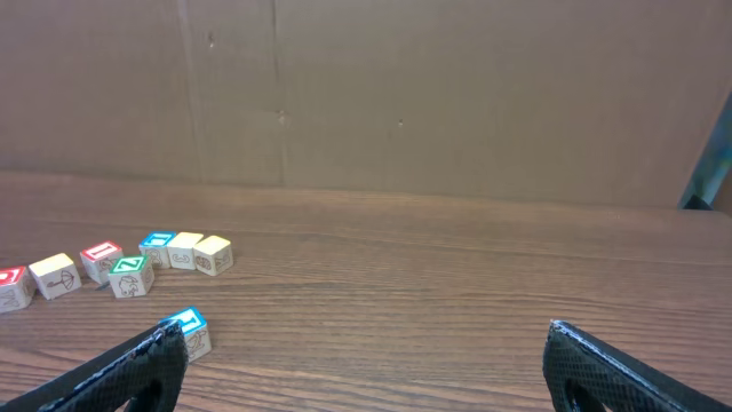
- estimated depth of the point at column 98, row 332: 33.2cm
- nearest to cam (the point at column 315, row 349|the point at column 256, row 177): the point at column 315, row 349
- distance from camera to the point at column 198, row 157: 63.5cm
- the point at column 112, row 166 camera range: 65.7cm
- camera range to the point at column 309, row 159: 62.2cm
